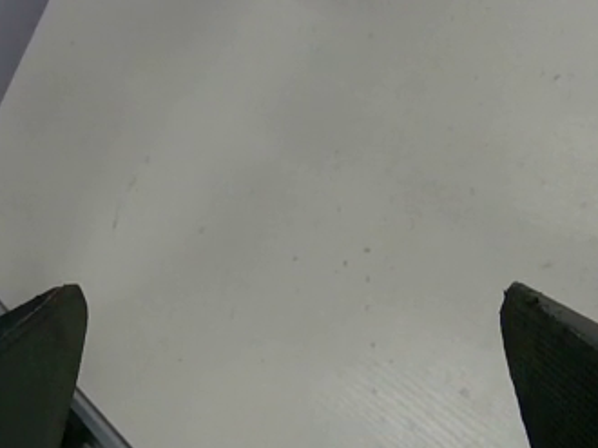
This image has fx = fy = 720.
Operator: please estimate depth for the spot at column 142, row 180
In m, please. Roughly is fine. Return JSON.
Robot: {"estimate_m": 0.54}
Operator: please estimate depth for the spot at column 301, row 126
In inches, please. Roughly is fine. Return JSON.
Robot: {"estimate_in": 18}
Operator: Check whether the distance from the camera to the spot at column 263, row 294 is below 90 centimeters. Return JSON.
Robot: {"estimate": true}
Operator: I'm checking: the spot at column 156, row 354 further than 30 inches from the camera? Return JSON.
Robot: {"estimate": false}
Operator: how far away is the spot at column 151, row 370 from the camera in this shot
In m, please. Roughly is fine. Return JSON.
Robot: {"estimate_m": 0.48}
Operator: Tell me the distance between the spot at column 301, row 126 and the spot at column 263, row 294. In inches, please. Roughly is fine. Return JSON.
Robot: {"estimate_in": 4}
